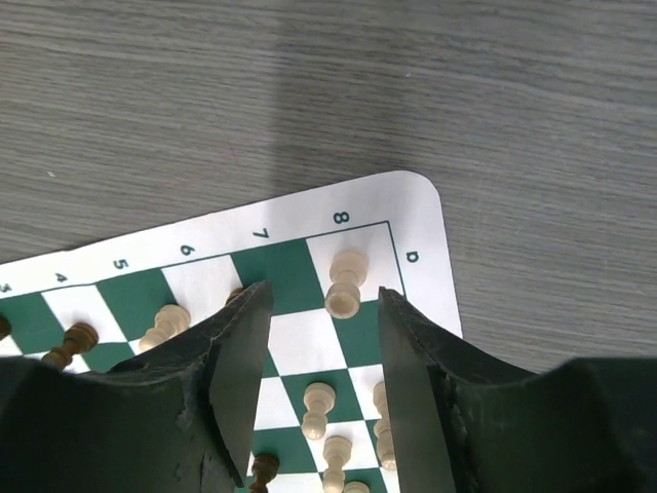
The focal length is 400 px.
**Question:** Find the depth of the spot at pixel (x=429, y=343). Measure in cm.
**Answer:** 8.9cm

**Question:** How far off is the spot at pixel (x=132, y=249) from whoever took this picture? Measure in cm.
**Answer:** 19.0cm

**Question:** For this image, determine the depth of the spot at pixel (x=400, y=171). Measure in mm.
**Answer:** 159mm

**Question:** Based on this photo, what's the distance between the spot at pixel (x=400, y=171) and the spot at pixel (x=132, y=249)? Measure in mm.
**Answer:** 129mm

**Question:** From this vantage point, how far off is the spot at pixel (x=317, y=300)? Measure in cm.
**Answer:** 18.9cm

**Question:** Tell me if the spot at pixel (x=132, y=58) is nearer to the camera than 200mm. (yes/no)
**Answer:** yes

